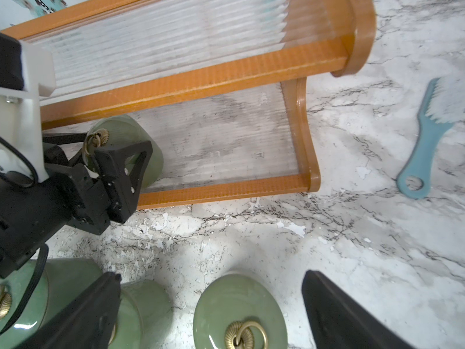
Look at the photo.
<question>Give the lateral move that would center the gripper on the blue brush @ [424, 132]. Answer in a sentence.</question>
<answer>Relative to the jaws, the side-to-side position of the blue brush @ [424, 132] is 26.7 centimeters right.</answer>
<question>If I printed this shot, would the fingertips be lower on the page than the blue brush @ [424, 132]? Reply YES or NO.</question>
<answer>YES.</answer>
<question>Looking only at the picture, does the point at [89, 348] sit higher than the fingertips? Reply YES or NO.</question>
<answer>NO.</answer>
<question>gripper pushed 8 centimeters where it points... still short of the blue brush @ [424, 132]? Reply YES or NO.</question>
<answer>YES</answer>
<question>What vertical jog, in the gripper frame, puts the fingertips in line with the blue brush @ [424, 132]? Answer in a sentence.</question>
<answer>The gripper's vertical error to the blue brush @ [424, 132], expressed in its own frame, is 2.3 centimeters up.</answer>
